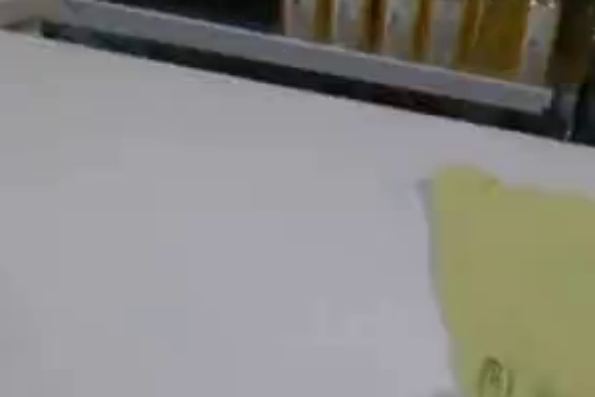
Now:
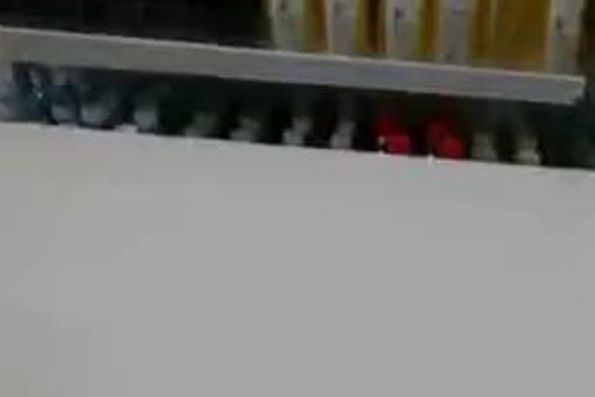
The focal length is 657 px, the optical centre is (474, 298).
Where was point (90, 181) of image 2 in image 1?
[149, 92]
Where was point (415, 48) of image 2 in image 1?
[408, 50]
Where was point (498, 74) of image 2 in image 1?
[477, 79]
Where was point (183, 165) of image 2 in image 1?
[219, 92]
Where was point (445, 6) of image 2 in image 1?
[436, 16]
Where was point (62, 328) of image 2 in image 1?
[141, 167]
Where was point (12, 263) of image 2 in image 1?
[101, 129]
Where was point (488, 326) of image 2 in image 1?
[436, 207]
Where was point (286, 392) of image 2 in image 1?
[294, 217]
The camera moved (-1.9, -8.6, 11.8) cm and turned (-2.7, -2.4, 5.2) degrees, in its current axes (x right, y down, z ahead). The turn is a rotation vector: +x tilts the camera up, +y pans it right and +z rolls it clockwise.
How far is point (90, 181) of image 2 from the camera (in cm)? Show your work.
In image 1: (149, 92)
Lens distortion: small
Corrected for the turn = (149, 92) rotated by (2.7, 2.4, -5.2) degrees = (160, 91)
Parallax in y = 91 - 181 = -90 px
Pixels from centre = 91 - 298 = -207 px
Depth = (focal length * move down - pixels from centre * move ahead) / parallax = (657 * (-8.6) - (-207) * 11.8) / (-90) = (-5650.2 - (-2442.6)) / (-90) = -3207.6 / (-90) = 35.6 cm
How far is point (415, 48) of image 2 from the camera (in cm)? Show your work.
In image 1: (408, 50)
Lens distortion: small
Corrected for the turn = (408, 50) rotated by (2.7, 2.4, -5.2) degrees = (411, 21)
Parallax in y = 21 - 48 = -27 px
Pixels from centre = 21 - 298 = -277 px
Depth = (focal length * move down - pixels from centre * move ahead) / parallax = (657 * (-8.6) - (-277) * 11.8) / (-27) = (-5650.2 - (-3268.6)) / (-27) = -2381.6 / (-27) = 88.2 cm
